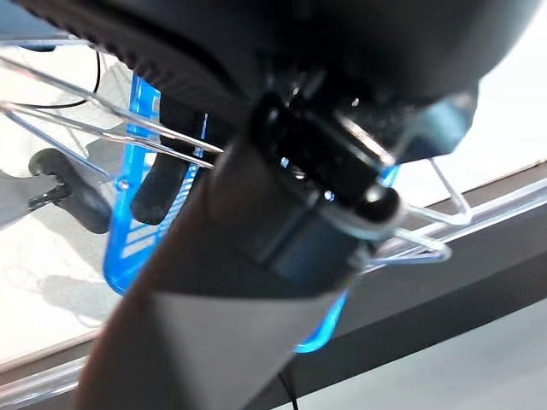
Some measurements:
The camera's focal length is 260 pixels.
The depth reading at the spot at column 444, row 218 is 56 cm.
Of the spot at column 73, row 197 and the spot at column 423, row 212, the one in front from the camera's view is the spot at column 73, row 197.
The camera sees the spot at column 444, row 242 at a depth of 50 cm.
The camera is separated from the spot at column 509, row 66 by 53 cm.
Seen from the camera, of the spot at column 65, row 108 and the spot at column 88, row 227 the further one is the spot at column 88, row 227.
